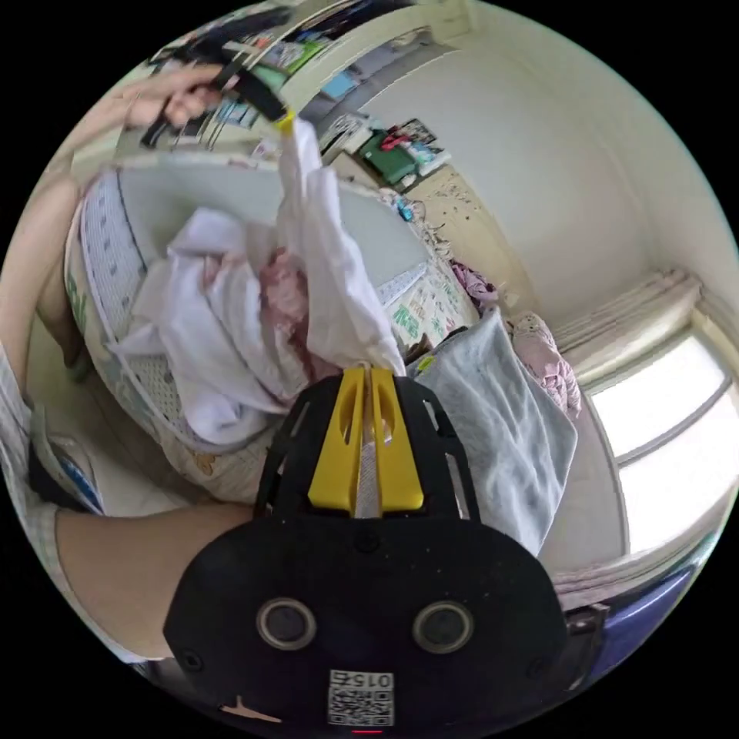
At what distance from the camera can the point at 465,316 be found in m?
1.72

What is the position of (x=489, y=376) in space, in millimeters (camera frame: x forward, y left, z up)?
(369, -225, 1)

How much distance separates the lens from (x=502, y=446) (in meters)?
0.24

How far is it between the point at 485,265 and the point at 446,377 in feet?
9.87

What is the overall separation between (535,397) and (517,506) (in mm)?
309

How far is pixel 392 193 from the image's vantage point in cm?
187.9

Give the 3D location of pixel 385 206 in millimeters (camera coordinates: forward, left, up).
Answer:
(1483, -143, 1409)

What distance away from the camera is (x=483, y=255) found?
2418 mm

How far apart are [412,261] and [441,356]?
112.4cm

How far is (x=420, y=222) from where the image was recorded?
1975mm

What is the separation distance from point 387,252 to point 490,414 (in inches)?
37.43

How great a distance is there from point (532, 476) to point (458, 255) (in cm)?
298.7

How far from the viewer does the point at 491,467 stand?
21.8 centimetres

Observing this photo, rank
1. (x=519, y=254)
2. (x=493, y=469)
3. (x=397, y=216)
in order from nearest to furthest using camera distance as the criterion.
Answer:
(x=493, y=469) < (x=397, y=216) < (x=519, y=254)

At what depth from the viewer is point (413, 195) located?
219.1 centimetres

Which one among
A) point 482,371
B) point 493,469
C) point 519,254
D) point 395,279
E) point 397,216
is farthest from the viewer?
point 519,254

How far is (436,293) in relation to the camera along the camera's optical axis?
131.6 centimetres

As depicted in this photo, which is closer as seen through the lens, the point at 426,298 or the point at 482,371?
the point at 482,371

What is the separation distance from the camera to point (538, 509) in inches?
9.32

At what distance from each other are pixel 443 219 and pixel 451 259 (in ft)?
1.86

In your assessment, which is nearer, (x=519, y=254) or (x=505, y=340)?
(x=505, y=340)

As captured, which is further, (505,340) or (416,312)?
(416,312)

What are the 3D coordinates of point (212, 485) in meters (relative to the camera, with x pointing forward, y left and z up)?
(0.278, 0.256, -0.179)
